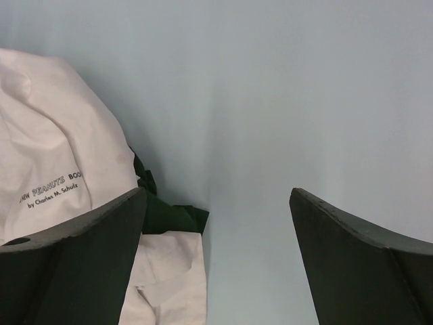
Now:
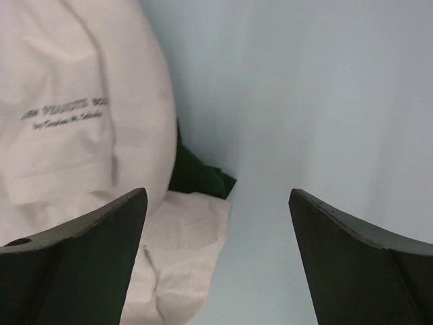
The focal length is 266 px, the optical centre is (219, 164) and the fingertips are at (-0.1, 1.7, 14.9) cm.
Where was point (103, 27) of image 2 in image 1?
[68, 118]
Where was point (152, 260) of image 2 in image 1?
[146, 297]
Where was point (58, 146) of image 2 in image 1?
[48, 218]
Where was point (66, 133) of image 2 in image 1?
[53, 206]
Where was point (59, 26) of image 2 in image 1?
[35, 127]
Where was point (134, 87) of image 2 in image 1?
[99, 158]
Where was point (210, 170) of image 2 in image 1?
[177, 210]
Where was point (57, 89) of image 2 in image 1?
[40, 173]
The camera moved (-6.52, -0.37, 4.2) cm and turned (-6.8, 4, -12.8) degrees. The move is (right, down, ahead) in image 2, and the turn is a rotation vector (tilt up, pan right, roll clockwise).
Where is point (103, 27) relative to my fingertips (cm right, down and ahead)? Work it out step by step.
In image 1: (68, 118)
Lens distortion: small
With the camera's turn undone = (68, 118) rotated by (6.8, -4, 12.8) degrees = (55, 45)
Parallax in x = 55 - 103 = -48 px
Pixels from centre = 55 - 219 = -164 px
Depth = (focal length × move right - pixels from centre × move ahead) / parallax = (266 × (-6.52) - (-164) × 4.2) / (-48) = (-1734.32 - (-688.8)) / (-48) = -1045.52 / (-48) = 21.8 cm
Right of the camera ≈ -9.6 cm
Down from the camera ≈ -11.4 cm
Offset = (right, down, depth) - fingertips = (-9.6, -11.4, 21.8) - (-0.1, 1.7, 14.9) = (-9.5, -13.1, 6.9) cm
Is that point where the fingertips would close? no
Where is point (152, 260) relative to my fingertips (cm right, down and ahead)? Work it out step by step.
In image 1: (146, 297)
Lens distortion: small
With the camera's turn undone = (146, 297) rotated by (6.8, -4, 12.8) degrees = (106, 242)
Parallax in x = 106 - 152 = -46 px
Pixels from centre = 106 - 219 = -113 px
Depth = (focal length × move right - pixels from centre × move ahead) / parallax = (266 × (-6.52) - (-113) × 4.2) / (-46) = (-1734.32 - (-474.6)) / (-46) = -1259.72 / (-46) = 27.4 cm
Right of the camera = (x - centre x) × depth / focal length = (152 - 219) × 27.4 / 266 = -6.9 cm
Down from the camera = (y - centre y) × depth / focal length = (260 - 164) × 27.4 / 266 = 9.9 cm
Offset = (right, down, depth) - fingertips = (-6.9, 9.9, 27.4) - (-0.1, 1.7, 14.9) = (-6.8, 8.2, 12.5) cm
Is that point where the fingertips would close? no
